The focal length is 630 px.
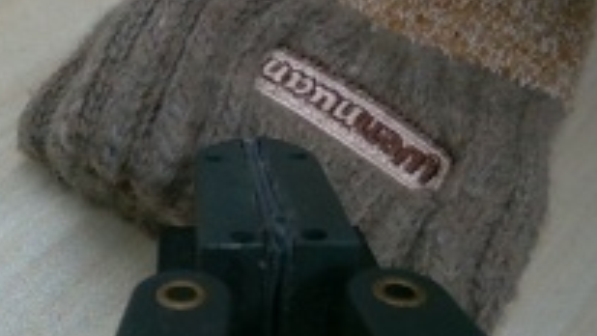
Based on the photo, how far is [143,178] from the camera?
0.09 meters

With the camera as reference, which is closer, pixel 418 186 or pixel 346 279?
pixel 346 279

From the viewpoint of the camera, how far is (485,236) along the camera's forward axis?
112mm

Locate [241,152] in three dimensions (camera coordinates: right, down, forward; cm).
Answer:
(-0.9, -0.2, 9.7)

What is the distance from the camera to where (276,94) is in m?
0.11

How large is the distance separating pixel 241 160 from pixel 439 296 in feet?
0.12

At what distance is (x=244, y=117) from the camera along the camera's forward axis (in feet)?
0.35

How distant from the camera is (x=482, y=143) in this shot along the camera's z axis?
129 millimetres

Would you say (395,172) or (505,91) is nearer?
(395,172)

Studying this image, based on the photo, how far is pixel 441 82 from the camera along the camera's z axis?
5.42 inches

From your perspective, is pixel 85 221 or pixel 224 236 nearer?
pixel 224 236

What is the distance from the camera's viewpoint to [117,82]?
9.9cm

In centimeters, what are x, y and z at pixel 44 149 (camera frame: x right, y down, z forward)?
(-5.4, -0.4, 12.7)

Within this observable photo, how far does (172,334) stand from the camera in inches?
2.43

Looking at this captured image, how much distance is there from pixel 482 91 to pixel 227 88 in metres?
0.06

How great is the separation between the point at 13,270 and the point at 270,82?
6.5cm

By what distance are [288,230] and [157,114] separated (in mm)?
33
